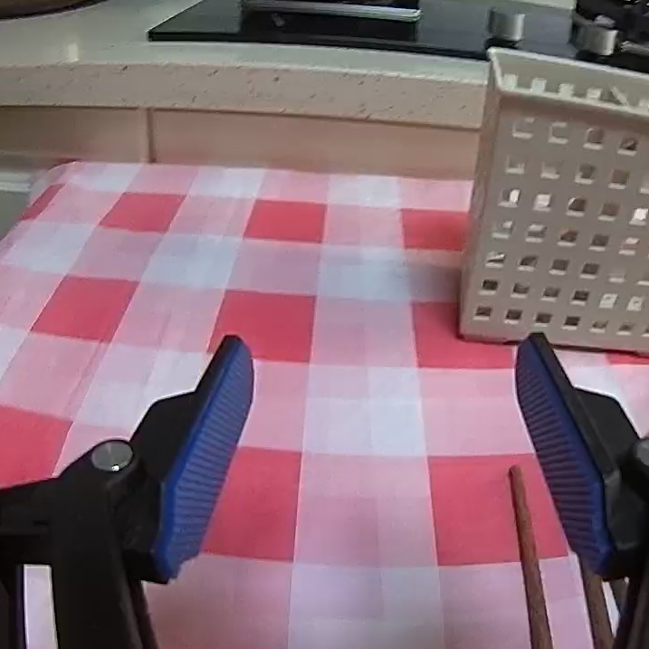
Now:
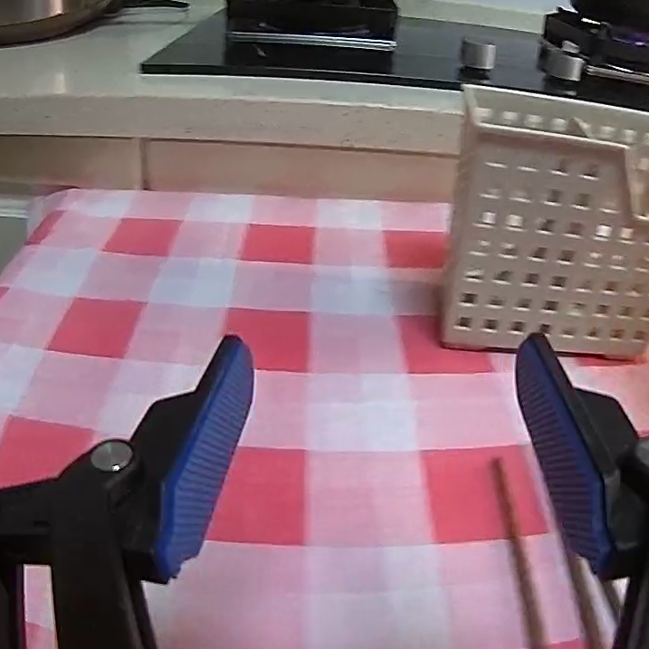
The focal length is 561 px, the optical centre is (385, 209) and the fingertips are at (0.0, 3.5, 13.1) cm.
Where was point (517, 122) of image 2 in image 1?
[547, 90]
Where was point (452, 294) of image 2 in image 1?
[471, 280]
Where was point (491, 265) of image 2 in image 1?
[515, 249]
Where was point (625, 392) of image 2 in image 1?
out of view
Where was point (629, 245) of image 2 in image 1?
out of view
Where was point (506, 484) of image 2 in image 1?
[522, 496]
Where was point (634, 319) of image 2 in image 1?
out of view
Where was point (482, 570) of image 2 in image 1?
[491, 593]
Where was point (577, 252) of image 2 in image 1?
[611, 237]
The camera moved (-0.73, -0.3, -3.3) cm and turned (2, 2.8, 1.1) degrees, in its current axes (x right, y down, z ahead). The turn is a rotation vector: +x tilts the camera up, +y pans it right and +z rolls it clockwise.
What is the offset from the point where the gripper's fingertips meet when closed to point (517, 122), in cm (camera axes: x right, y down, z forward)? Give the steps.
Match in image 1: (547, 90)
Lens distortion: too large to triangulate
Depth by eye ≈ 35.0 cm
Right of the camera ≈ 8.4 cm
Down from the camera ≈ -5.6 cm
Offset = (right, down, depth) - fingertips = (8.4, -5.6, 35.0) - (0.0, 3.5, 13.1) = (8.4, -9.1, 21.9) cm
Between the fingers? no
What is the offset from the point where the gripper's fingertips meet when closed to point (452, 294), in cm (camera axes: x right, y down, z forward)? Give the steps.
Match in image 1: (471, 280)
Lens distortion: small
Corrected for the turn = (471, 280) rotated by (-2, -2.8, -1.1) degrees = (445, 298)
Disparity in x = 445 - 452 = -7 px, too small to triangulate
Depth by eye ≈ 32.3 cm
Right of the camera = (x - centre x) · depth / focal length = (452 - 385) · 32.3 / 561 = 3.9 cm
Down from the camera = (y - centre y) · depth / focal length = (294 - 209) · 32.3 / 561 = 4.9 cm
Offset = (right, down, depth) - fingertips = (3.9, 4.9, 32.3) - (0.0, 3.5, 13.1) = (3.9, 1.4, 19.2) cm
Between the fingers? no
